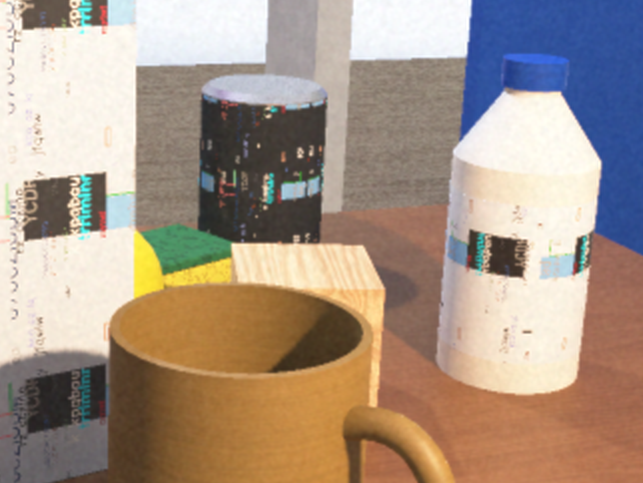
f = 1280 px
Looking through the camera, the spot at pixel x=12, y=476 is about 492 mm away.
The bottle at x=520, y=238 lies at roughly 593 mm from the camera.
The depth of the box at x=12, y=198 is 460 mm.
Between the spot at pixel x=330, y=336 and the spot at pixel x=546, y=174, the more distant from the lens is the spot at pixel x=546, y=174.
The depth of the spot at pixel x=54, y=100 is 459 mm.
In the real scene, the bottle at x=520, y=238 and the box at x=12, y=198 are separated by 242 mm, point to point.
